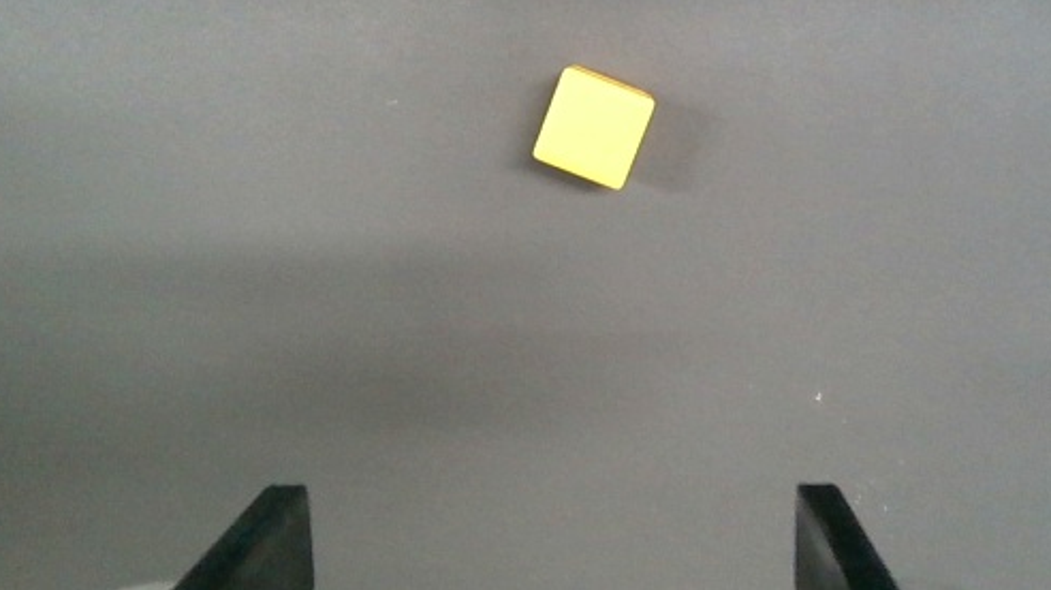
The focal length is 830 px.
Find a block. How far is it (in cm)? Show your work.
Position in the image: (597, 120)
Opposite edges: (575, 175), (612, 79)
Span in the image = √((612 − 575)² + (175 − 79)²) = 103 px
Physical span ≈ 5.3 cm
Depth = focal length × physical span / span in the image = 830 × 5.3 / 103 = 42.7 cm
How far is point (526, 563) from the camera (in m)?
0.54
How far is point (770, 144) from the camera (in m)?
0.47
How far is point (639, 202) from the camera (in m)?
0.48
